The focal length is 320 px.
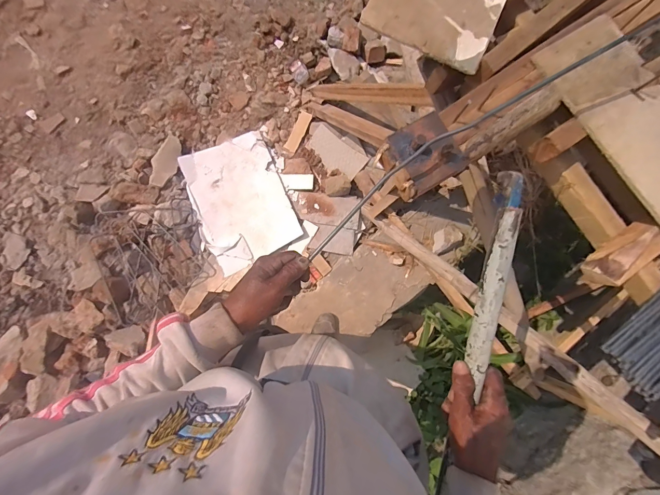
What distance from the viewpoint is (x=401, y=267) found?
4.797ft

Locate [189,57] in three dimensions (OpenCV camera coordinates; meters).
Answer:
(-0.734, -0.994, 1.667)

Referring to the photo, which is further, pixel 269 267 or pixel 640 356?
pixel 640 356

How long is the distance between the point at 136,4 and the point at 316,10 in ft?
3.153

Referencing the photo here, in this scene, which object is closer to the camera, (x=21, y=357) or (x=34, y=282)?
(x=21, y=357)

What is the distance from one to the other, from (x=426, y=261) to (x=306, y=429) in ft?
3.686

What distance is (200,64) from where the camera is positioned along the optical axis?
161.9 cm

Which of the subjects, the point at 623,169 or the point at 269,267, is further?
the point at 623,169

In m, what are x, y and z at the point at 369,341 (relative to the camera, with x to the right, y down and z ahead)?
(0.230, 0.550, 1.872)

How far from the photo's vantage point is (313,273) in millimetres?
1477

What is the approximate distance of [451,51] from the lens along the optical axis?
51.0 cm

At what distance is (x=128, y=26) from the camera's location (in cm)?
167.2

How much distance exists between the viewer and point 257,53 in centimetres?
164.3

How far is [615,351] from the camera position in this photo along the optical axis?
50.9cm

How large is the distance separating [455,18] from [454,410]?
59.2 centimetres

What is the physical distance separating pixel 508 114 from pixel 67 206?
1.752 meters

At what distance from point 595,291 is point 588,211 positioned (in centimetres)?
146.3

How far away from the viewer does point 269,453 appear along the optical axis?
0.194 metres

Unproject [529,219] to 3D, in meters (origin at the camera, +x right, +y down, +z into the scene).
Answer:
(0.985, -0.140, 1.575)

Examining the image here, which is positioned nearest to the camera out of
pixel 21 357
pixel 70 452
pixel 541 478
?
pixel 70 452

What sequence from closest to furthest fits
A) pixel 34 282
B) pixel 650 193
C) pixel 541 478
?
1. pixel 650 193
2. pixel 541 478
3. pixel 34 282

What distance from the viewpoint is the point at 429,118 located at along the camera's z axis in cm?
48.7

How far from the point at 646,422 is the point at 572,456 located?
394 mm
